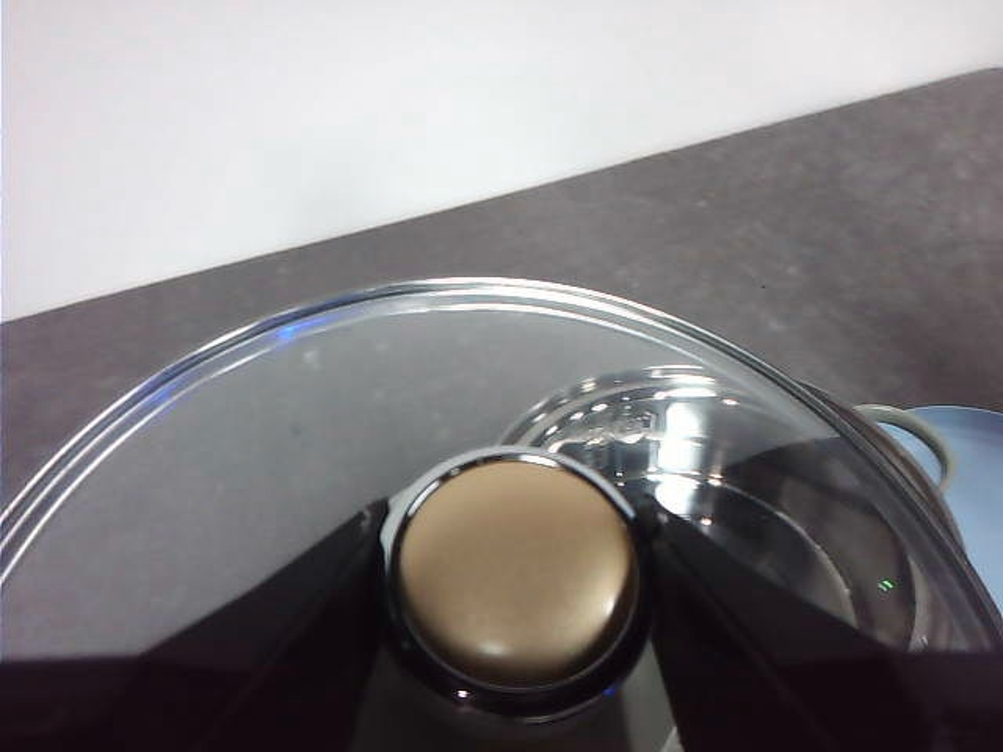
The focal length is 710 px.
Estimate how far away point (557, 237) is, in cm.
79.7
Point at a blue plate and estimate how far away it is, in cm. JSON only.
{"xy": [974, 431], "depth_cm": 54.0}
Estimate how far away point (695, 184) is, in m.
0.850
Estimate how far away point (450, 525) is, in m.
0.111
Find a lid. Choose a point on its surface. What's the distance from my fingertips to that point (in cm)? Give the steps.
Where the fingertips would meet: pixel (512, 520), depth ≈ 13.3 cm
Lid: pixel (253, 450), depth ≈ 17.8 cm
Forward = object depth - fingertip depth = 17.8 - 13.3 = 4.5 cm
Right of the fingertips ≈ -6.5 cm
Down from the fingertips ≈ -0.8 cm
Total distance = √(forward² + right² + down²) = √(4.5² + (-6.5)² + (-0.8)²) = 7.9 cm
